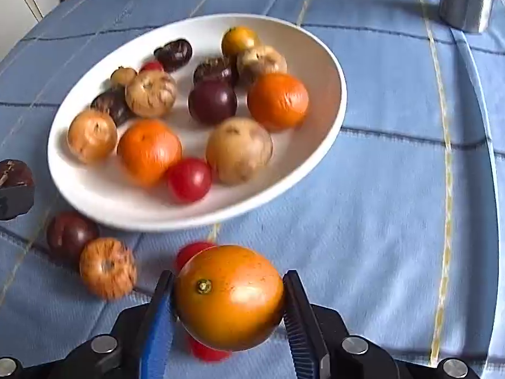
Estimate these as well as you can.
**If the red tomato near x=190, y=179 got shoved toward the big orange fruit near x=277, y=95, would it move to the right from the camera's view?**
yes

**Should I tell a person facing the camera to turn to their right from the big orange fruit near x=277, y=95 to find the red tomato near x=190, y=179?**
yes

